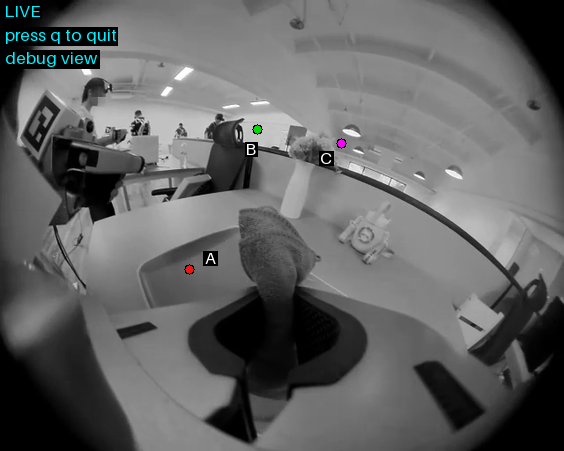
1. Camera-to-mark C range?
The camera is 188.8 inches from mark C.
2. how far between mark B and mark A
Approximately 238.2 inches.
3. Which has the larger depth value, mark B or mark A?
Mark B is the more distant one.
